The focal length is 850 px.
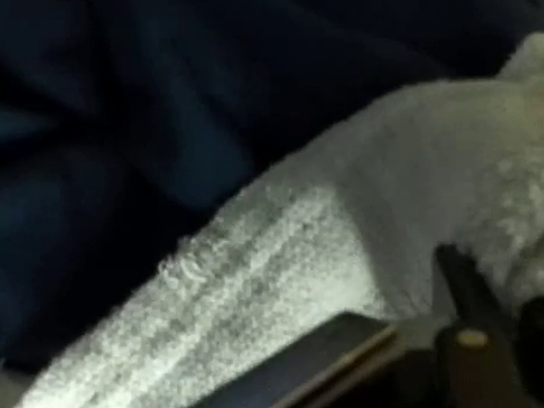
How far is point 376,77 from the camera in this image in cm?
22.3

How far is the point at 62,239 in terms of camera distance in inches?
9.25

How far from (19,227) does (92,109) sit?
0.038 meters

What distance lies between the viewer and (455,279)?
0.489 feet

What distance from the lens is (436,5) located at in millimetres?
231

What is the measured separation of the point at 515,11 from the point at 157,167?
10.7 centimetres

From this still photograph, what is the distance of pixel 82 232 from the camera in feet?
0.774

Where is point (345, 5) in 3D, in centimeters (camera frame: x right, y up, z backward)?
(2.0, 5.5, -23.3)

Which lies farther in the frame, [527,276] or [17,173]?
[17,173]

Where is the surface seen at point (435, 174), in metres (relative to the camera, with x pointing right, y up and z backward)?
(0.033, 0.006, -0.171)

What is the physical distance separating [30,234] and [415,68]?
111mm

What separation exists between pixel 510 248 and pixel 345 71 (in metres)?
0.084

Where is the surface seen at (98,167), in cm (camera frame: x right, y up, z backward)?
(-4.6, 1.0, -23.5)

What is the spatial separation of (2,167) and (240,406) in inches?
5.74

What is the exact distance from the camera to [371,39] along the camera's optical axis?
0.227 meters

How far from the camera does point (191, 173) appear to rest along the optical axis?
0.229 meters

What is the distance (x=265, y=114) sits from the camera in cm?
22.8

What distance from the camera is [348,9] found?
0.233 m

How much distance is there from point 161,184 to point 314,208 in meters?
0.058
